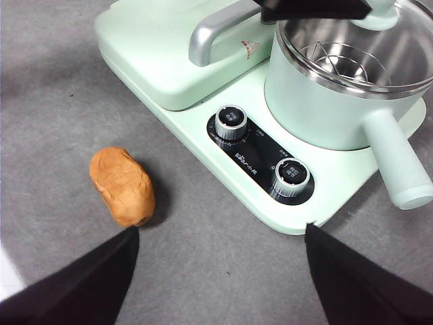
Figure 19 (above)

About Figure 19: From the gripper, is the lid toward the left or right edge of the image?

Right

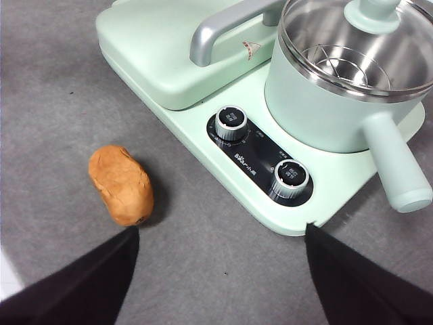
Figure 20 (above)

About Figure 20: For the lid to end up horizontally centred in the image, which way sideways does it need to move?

Right

